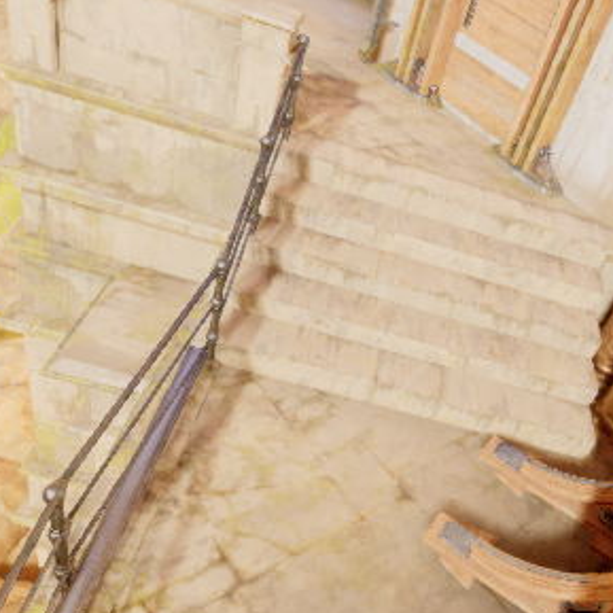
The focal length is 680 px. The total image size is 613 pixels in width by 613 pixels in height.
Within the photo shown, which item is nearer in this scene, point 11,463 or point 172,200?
point 172,200

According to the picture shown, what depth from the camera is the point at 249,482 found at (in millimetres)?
5001

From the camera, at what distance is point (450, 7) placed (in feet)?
26.2

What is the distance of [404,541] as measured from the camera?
4800 millimetres

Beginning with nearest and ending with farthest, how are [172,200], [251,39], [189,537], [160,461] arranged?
[189,537] < [160,461] < [251,39] < [172,200]

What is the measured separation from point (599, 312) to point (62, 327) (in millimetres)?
6291

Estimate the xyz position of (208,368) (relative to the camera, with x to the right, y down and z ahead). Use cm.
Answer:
(-77, 53, 578)

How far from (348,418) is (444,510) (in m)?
1.11

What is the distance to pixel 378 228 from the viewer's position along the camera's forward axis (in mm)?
6428

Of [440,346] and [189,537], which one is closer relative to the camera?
[189,537]

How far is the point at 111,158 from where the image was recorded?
7342 mm

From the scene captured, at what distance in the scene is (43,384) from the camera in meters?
9.49

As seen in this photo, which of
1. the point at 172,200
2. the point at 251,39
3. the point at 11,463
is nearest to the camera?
the point at 251,39

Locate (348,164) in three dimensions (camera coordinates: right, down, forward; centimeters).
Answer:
(45, -137, 674)

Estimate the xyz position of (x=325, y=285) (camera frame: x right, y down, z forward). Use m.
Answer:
(0.21, -0.18, 6.32)

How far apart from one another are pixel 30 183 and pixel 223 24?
8.61 ft

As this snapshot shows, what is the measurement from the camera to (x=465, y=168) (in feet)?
24.4

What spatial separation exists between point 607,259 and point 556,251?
60 cm

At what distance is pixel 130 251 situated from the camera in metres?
8.00

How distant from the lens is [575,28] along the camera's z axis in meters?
6.70

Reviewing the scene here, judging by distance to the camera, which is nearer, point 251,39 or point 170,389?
point 170,389

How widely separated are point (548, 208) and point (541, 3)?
7.33ft

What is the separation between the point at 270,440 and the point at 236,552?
1.01 metres
